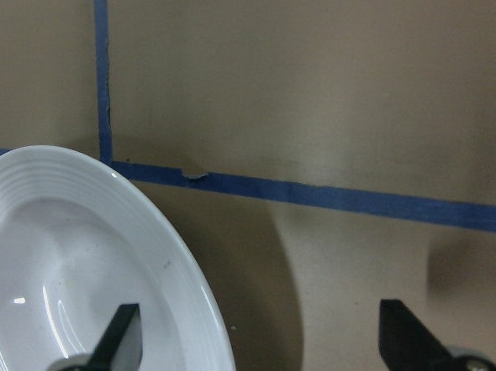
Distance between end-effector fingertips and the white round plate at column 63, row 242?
roughly 146 mm
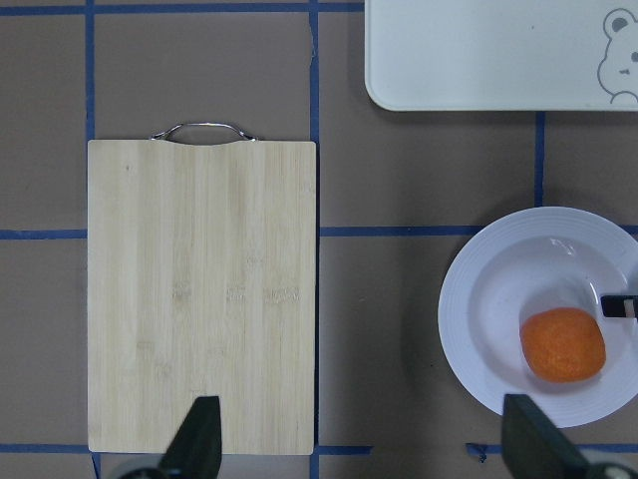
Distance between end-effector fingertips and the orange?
roughly 372 mm
